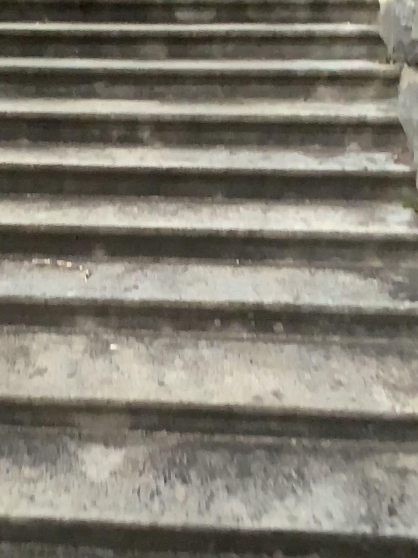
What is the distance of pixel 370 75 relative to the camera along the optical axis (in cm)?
362

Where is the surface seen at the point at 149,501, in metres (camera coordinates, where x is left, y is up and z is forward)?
(0.15, -0.56, 1.99)

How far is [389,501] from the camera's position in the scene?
204 centimetres

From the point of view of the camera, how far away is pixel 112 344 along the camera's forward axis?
7.97ft

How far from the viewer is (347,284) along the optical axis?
2608mm

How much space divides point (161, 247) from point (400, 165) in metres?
0.97

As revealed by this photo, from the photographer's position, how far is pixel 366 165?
3.03m

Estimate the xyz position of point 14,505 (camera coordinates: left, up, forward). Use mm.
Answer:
(482, -563, 1950)

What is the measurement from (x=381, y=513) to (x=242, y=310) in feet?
2.62

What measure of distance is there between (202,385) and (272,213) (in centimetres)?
88

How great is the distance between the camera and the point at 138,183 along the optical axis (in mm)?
3058

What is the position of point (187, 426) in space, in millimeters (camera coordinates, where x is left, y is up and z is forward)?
(63, -422, 2260)

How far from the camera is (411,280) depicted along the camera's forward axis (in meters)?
2.65

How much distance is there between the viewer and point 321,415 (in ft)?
7.33

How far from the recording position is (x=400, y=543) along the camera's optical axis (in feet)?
6.33
